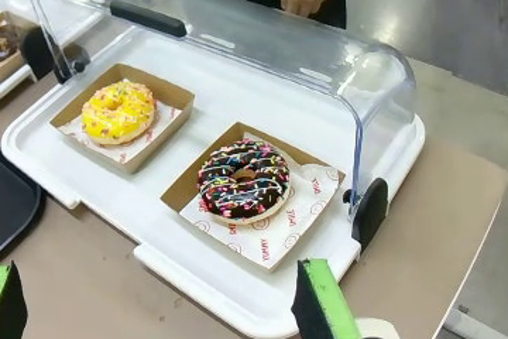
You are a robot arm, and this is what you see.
### If one person said the yellow donut at x=120, y=112 is left of the dark sprinkled donut at x=242, y=182 and another said the dark sprinkled donut at x=242, y=182 is left of the yellow donut at x=120, y=112, which claim would be right, the second claim or the first claim?
The first claim

### Starting a slow downward pan at the top of the picture, which would a viewer see before the other: the yellow donut at x=120, y=112 or the dark sprinkled donut at x=242, y=182?
The yellow donut

### In a horizontally flipped copy of this photo, which side of the yellow donut at x=120, y=112 would the dark sprinkled donut at x=242, y=182 be on: left or right?
Left

